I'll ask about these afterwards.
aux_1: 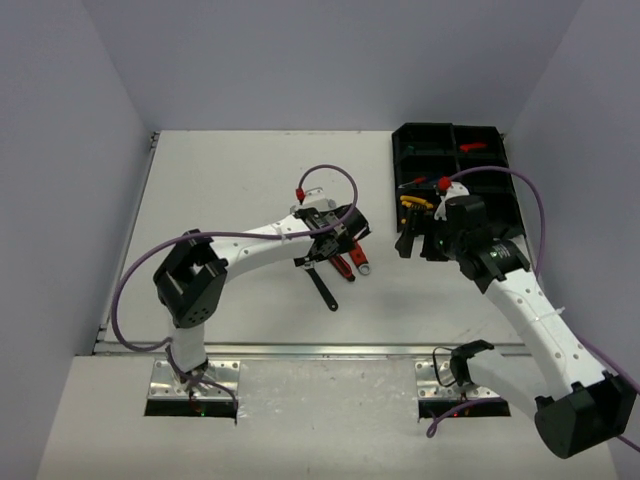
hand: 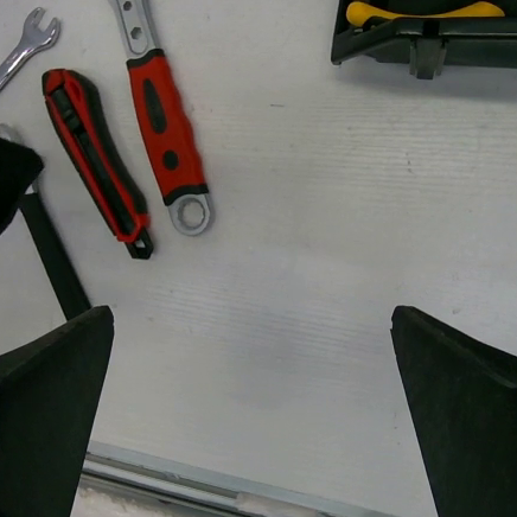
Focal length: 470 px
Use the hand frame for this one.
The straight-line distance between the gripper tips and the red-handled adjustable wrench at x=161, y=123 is 22 centimeters.
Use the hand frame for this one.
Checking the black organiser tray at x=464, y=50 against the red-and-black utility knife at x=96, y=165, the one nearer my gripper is the black organiser tray.
